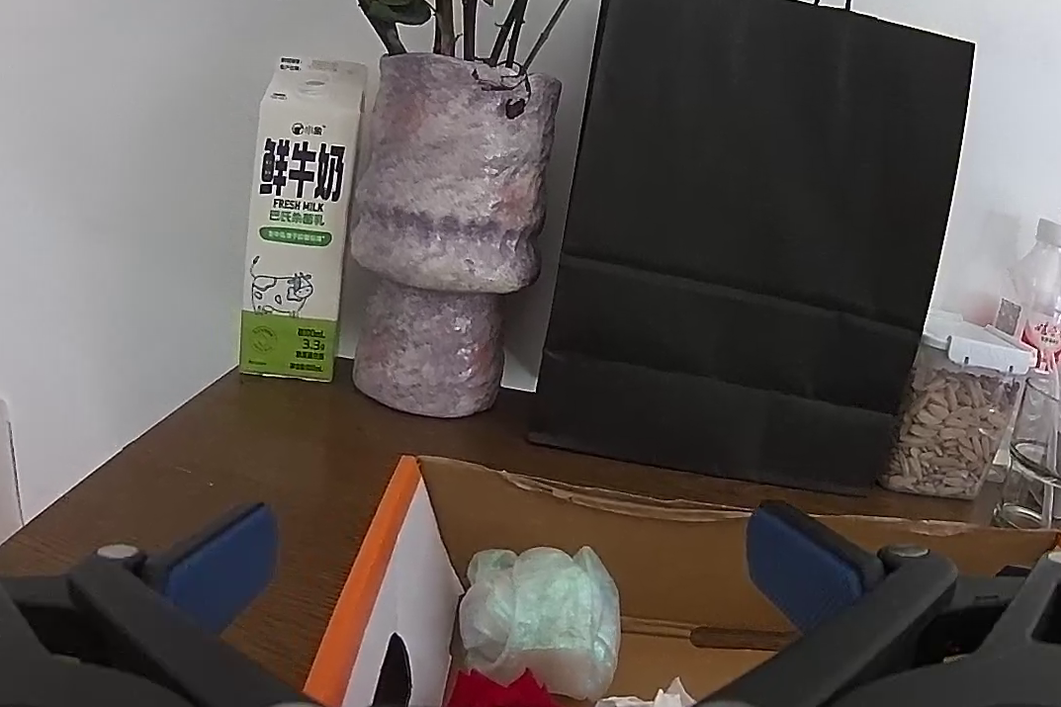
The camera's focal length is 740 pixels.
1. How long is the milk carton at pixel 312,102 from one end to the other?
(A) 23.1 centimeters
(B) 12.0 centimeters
A
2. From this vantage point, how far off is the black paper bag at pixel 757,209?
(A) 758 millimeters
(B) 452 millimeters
B
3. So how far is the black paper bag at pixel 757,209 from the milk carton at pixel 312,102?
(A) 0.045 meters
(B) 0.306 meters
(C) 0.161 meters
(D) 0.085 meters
B
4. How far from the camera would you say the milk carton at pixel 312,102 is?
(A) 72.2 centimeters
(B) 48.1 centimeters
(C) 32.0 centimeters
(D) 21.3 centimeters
B
